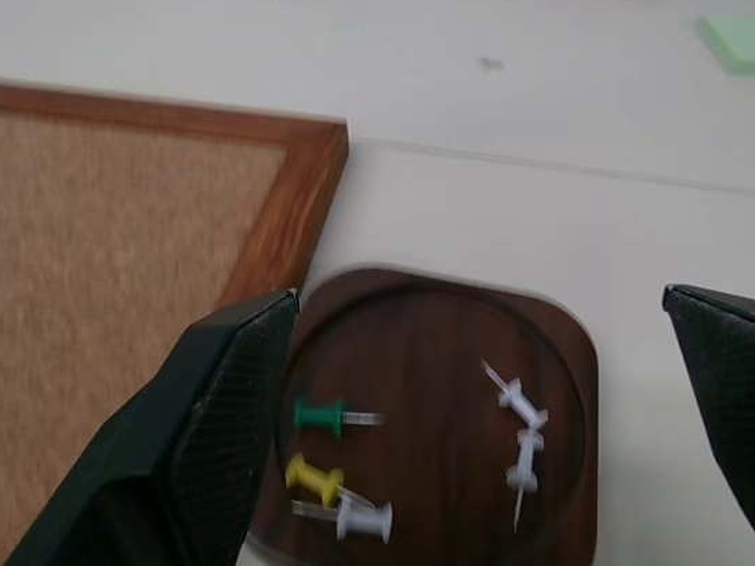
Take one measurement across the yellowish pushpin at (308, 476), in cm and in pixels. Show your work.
Actual size ~ 1.5 cm
Edge pixels: (287, 465), (340, 492)
Size in the image = sqrt((340 - 287)**2 + (492 - 465)**2) = 59 px
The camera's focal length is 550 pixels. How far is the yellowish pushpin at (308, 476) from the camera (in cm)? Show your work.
Distance = focal length * actual size / size in the image = 550 * 1.5 / 59 = 14.0 cm
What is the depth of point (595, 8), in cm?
34.0
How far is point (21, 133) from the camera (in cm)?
20.9
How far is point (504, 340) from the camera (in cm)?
16.5
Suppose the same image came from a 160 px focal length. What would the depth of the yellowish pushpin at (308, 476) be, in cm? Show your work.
Distance = focal length * actual size / size in the image = 160 * 1.5 / 59 = 4.1 cm
